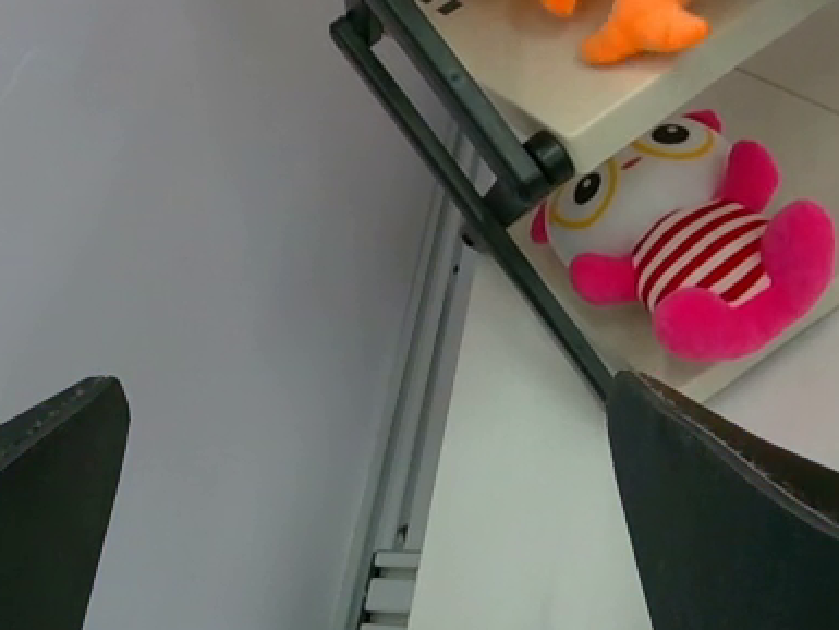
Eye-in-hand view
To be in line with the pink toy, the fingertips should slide 17.3 centimetres to the right.
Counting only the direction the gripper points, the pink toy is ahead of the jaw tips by 26.0 centimetres.
